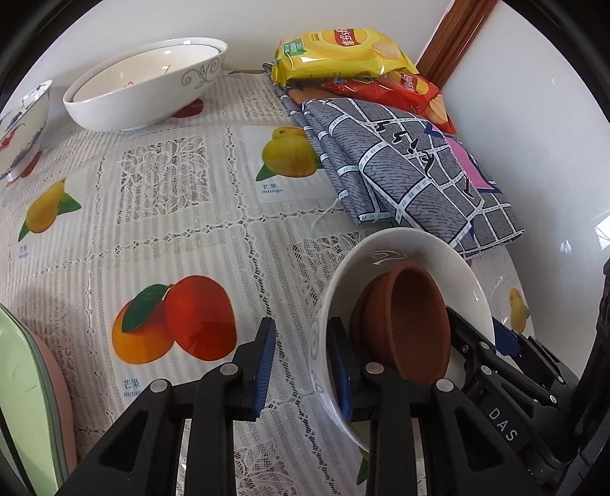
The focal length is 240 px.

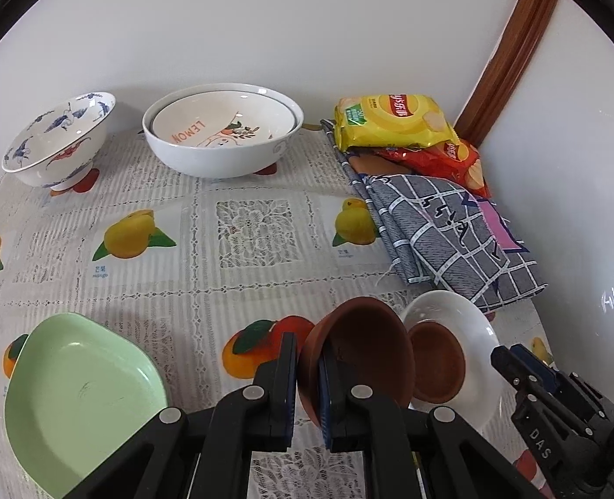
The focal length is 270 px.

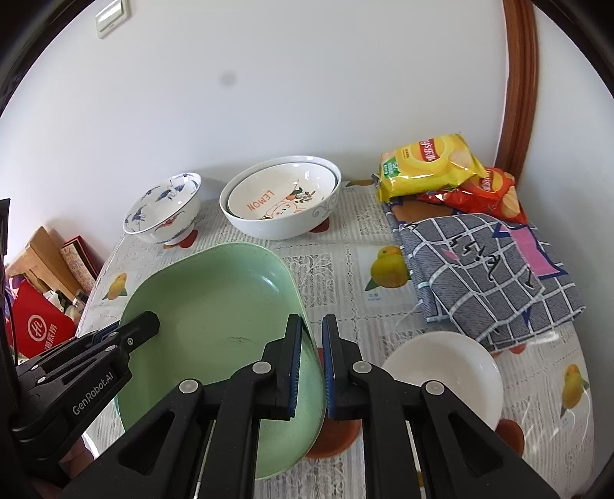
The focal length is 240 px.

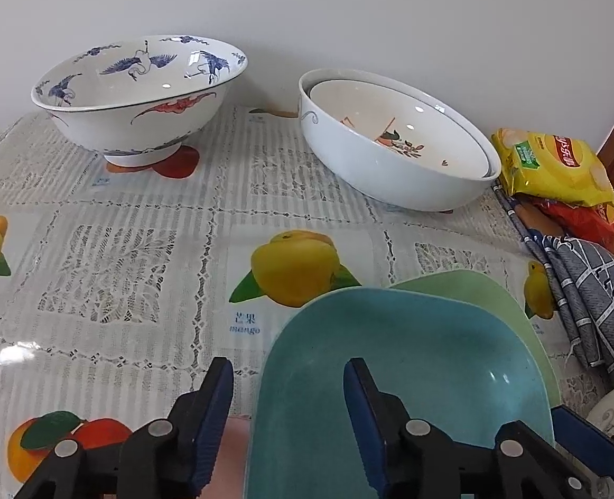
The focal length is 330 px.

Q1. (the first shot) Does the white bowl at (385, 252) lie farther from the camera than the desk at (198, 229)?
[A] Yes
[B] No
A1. B

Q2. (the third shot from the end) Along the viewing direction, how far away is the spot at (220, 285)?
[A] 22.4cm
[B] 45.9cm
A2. A

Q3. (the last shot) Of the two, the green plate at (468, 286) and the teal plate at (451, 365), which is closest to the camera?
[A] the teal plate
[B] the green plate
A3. A

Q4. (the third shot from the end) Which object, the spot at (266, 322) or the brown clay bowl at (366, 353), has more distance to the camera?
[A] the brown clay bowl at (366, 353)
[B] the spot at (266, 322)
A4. B

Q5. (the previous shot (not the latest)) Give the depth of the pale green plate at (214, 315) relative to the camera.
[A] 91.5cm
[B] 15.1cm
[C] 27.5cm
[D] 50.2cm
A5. B

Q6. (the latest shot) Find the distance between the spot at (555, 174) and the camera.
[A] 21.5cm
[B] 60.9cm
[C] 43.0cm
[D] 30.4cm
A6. D

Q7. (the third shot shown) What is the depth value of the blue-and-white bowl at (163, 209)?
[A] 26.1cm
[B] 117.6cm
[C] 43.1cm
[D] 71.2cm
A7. C

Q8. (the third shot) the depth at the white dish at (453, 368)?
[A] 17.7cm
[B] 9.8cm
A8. A

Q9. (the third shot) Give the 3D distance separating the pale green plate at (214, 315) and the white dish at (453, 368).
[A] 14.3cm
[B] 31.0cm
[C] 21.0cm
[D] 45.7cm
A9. C

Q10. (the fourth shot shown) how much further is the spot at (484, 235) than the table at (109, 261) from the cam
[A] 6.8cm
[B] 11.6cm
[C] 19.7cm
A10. B

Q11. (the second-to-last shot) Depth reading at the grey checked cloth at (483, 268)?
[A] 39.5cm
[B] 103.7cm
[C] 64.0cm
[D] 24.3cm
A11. D

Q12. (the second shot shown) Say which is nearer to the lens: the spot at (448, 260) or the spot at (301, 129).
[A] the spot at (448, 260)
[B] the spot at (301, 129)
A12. A

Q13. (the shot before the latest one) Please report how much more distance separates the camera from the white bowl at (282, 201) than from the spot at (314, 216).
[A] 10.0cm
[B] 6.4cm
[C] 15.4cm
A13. A

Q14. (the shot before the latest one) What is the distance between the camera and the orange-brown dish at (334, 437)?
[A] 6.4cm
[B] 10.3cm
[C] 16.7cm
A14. C

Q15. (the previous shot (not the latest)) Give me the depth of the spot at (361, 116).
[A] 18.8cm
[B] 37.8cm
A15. B

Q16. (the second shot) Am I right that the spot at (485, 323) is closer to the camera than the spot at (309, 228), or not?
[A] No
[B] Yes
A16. B

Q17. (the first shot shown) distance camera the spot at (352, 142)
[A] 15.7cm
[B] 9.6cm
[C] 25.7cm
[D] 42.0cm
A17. A

